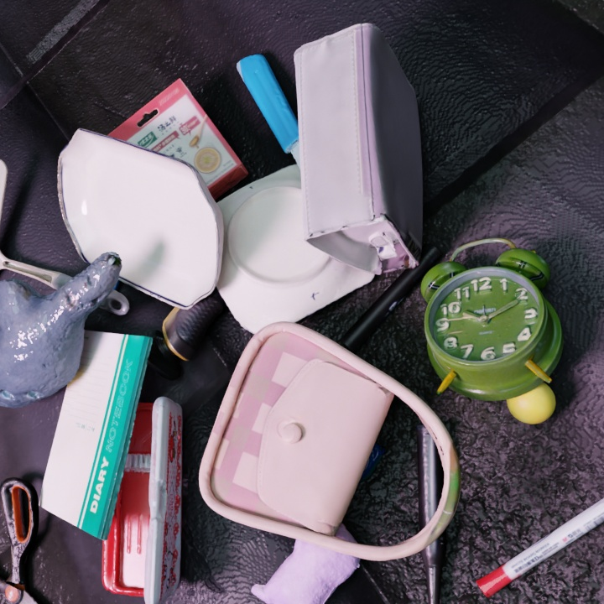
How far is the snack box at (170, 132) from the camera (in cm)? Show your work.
Endpoints: (145, 104), (218, 198)
Real size: about 13.5 cm
Size in the image = sqrt((218 - 145)^2 + (198 - 104)^2) = 119 px
Focal length: about 770 px
Distance = focal length * real size / size in the image = 770 * 13.5 / 119 = 87.4 cm
